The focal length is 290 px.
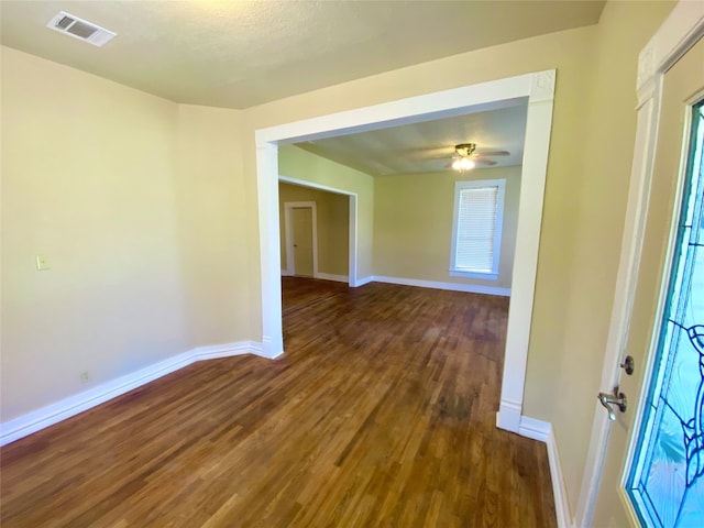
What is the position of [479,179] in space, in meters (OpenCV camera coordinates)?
(2.63, -1.74, 5.90)

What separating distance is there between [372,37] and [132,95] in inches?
83.8

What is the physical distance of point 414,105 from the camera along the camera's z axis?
207cm

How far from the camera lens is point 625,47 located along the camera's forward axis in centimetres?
118

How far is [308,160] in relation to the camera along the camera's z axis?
4.57 m

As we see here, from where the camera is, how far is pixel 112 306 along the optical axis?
2.46m

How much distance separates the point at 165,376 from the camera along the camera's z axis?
2809mm

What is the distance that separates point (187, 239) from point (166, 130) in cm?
104

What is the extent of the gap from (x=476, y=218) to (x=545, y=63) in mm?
4607

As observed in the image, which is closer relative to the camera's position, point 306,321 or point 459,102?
point 459,102

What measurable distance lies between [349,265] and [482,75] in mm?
5189

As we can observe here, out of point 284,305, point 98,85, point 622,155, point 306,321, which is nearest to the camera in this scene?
point 622,155

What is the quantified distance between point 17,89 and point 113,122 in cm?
54

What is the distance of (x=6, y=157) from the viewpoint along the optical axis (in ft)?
6.11

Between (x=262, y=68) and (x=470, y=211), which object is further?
(x=470, y=211)

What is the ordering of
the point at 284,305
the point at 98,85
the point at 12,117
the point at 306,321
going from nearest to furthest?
the point at 12,117 → the point at 98,85 → the point at 306,321 → the point at 284,305

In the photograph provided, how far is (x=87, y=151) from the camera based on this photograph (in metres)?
2.23

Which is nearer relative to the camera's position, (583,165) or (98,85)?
(583,165)

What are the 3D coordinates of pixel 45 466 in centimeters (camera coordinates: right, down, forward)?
(-189, 125, 176)

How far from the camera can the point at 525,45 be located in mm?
1744

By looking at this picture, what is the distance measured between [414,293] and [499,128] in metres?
3.59

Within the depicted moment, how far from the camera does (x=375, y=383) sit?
2.70m

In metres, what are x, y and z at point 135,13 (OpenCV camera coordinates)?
(-1.17, -1.36, 1.55)
